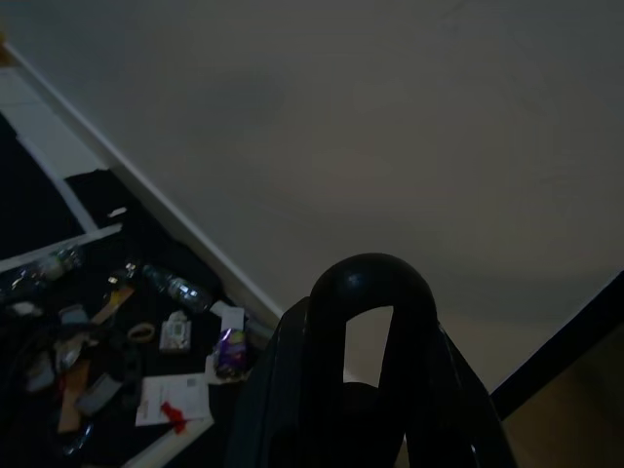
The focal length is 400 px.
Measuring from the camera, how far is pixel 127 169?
3.886 ft

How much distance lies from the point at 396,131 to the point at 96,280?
794 millimetres

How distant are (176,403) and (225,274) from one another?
0.319 metres

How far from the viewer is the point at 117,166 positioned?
122.6 centimetres

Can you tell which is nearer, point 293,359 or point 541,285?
point 293,359

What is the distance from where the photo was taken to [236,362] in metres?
0.824

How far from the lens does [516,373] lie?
0.542m

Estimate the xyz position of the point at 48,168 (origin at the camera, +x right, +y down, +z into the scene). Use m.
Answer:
(-0.823, -0.195, 1.210)

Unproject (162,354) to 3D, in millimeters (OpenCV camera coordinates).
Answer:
(-328, 262, 844)

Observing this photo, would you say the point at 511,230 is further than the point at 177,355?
No

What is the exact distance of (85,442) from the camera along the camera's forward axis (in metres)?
0.691

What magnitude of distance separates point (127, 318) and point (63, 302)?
0.471 feet

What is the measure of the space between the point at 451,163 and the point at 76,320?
82.1cm

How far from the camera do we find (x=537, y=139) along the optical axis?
16.68 inches

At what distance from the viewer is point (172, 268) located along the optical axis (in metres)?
1.002

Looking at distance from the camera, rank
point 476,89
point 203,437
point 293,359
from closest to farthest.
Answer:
point 293,359
point 476,89
point 203,437

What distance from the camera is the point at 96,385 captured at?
760 mm

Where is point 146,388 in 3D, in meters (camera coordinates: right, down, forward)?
(-0.335, 0.311, 0.781)

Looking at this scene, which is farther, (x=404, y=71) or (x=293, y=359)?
(x=404, y=71)

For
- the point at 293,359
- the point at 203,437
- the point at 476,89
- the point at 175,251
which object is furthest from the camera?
the point at 175,251

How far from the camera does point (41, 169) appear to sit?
1199 millimetres

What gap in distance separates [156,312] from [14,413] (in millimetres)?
306

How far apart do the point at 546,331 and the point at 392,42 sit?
411 millimetres
